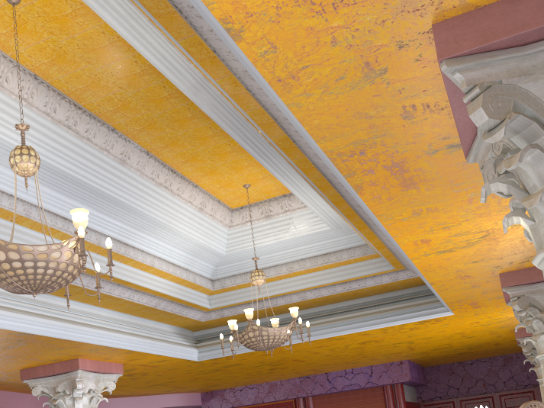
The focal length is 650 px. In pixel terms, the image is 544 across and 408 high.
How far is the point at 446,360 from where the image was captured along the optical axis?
48.1 ft

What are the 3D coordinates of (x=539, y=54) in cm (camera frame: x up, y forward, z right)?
(54, 268, 99)

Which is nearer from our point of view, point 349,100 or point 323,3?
point 323,3

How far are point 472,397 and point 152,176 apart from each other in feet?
35.5

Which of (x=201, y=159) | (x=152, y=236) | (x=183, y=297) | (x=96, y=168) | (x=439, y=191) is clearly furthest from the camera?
(x=183, y=297)

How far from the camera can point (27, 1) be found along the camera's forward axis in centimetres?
489

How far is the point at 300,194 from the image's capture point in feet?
24.5

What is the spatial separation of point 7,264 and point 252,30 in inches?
86.4

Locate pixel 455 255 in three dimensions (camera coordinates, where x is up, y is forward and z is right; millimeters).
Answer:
(-474, 6040, 1657)

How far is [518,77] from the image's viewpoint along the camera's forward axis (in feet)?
8.81

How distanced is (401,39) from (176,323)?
7.79 m

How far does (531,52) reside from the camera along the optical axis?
8.77 feet

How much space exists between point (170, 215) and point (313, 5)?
5495 mm

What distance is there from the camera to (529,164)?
273cm

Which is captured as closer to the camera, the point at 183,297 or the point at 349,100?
the point at 349,100

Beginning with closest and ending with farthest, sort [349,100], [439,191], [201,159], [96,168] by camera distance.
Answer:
[349,100]
[439,191]
[96,168]
[201,159]

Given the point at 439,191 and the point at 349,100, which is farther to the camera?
the point at 439,191

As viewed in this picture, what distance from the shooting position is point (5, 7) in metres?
4.90

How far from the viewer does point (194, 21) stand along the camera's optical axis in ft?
11.7

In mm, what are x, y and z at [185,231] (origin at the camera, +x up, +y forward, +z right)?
(-339, 8190, -1066)

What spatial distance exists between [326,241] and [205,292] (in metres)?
1.95

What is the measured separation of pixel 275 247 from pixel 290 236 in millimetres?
363

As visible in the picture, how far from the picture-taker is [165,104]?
6341mm
